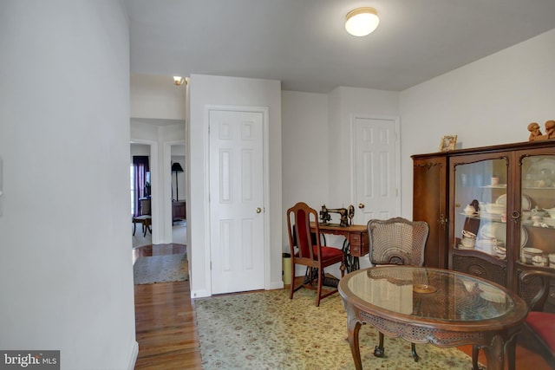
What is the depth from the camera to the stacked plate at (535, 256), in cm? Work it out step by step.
Opposite edges: (521, 259), (546, 259)
Physical span parallel to the image plane ≈ 19.6 cm
Apparent span = 546 - 521 = 25 px
Focal length ≈ 290 px
Depth = focal length * physical span / apparent span = 290 * 19.6 / 25 = 227.4 cm
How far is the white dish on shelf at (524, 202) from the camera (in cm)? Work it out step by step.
Opposite edges: (496, 197), (532, 205)
Physical span parallel to the image plane ≈ 30.2 cm
Apparent span = sqrt((532 - 496)^2 + (205 - 197)^2) = 37 px
Depth = focal length * physical span / apparent span = 290 * 30.2 / 37 = 236.7 cm
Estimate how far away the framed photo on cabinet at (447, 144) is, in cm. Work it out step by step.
Opposite edges: (440, 143), (456, 143)
Physical span parallel to the image plane ≈ 18.9 cm
Apparent span = 456 - 440 = 16 px
Depth = focal length * physical span / apparent span = 290 * 18.9 / 16 = 342.6 cm
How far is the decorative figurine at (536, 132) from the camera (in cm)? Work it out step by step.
Opposite edges: (533, 122), (536, 140)
Physical span parallel to the image plane ≈ 15.1 cm
Apparent span = sqrt((536 - 533)^2 + (140 - 122)^2) = 18 px
Depth = focal length * physical span / apparent span = 290 * 15.1 / 18 = 243.3 cm
